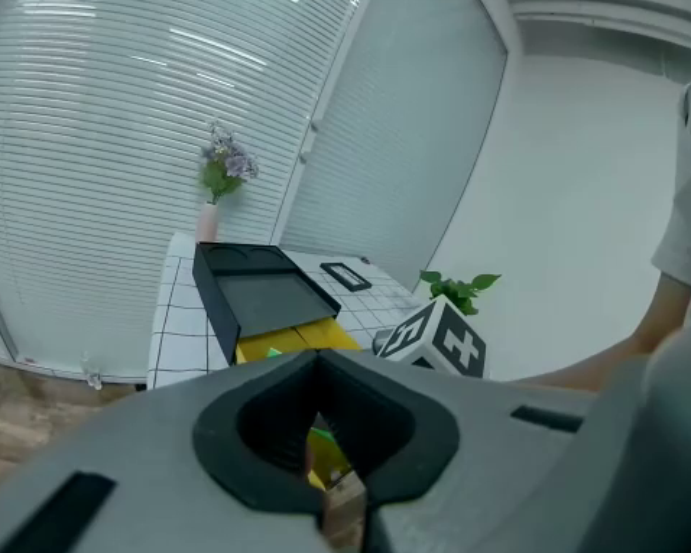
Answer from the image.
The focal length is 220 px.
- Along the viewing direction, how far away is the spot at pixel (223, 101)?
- It's roughly 0.411 m from the lens.
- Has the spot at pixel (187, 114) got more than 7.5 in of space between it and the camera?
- yes
